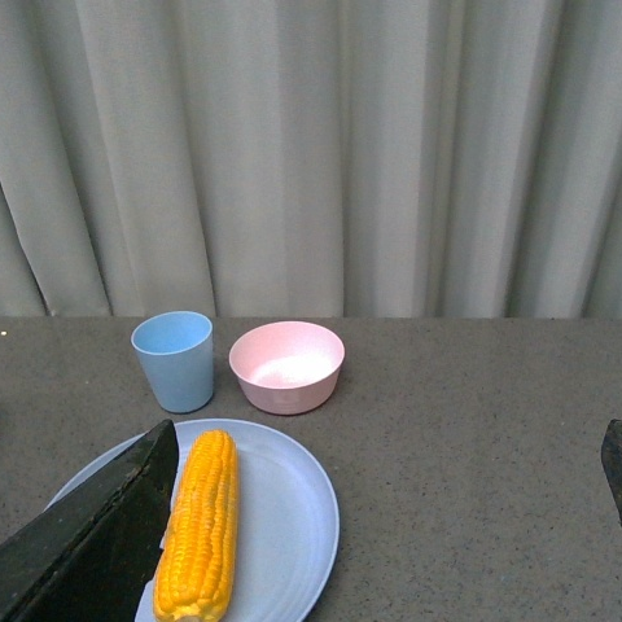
Give the horizontal offset in the image from the fingertips to the blue cup near column 176, row 375. Use a full sentence.
Relative to the jaws, the side-to-side position of the blue cup near column 176, row 375 is 16.3 centimeters to the left.
Give the horizontal offset in the image from the fingertips to the corn near column 195, row 575. Use a full sentence.
Relative to the jaws, the side-to-side position of the corn near column 195, row 575 is 9.6 centimeters to the left.
camera image wise should i go up or down to be aiming at the corn near column 195, row 575
Use a full sentence.
In this camera frame, the fingers aim at the corn near column 195, row 575 once they move down.
What's the approach-axis offset to the blue cup near column 176, row 375 from the fingertips? Use a full sentence.
Only counting the approach direction, the blue cup near column 176, row 375 is forward of the fingertip plane by 32.3 centimeters.
